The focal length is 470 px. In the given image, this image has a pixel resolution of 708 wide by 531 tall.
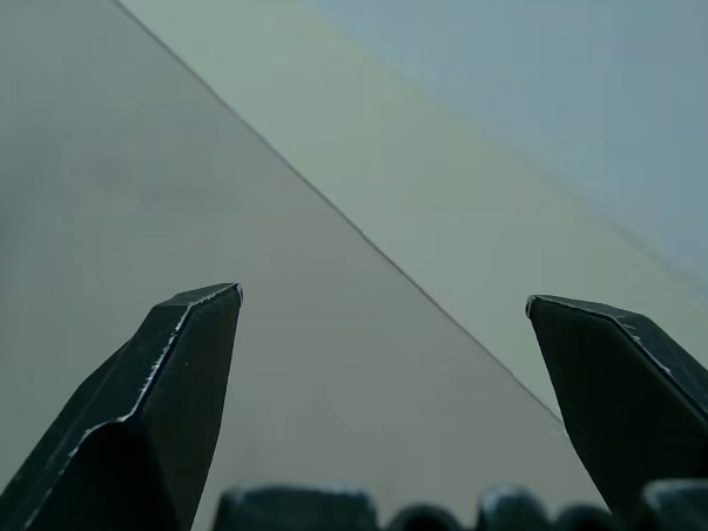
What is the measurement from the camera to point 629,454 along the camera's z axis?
69 mm

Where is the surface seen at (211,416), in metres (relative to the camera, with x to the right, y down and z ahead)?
(-0.025, 0.027, 0.081)

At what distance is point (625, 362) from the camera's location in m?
0.07

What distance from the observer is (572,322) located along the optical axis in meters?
0.09

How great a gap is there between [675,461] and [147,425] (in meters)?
0.07

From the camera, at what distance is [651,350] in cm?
6.6

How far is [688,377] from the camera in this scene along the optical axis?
6.2 centimetres

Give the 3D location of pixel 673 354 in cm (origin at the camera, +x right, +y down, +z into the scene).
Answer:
(4.6, 1.3, 6.6)

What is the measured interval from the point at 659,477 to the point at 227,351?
7.6 centimetres

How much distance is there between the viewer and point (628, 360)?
6.8cm

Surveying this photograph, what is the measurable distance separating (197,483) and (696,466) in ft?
0.23

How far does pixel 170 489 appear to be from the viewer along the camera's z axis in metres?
0.06

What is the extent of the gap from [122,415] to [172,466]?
0.040 ft

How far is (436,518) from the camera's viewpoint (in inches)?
2.33
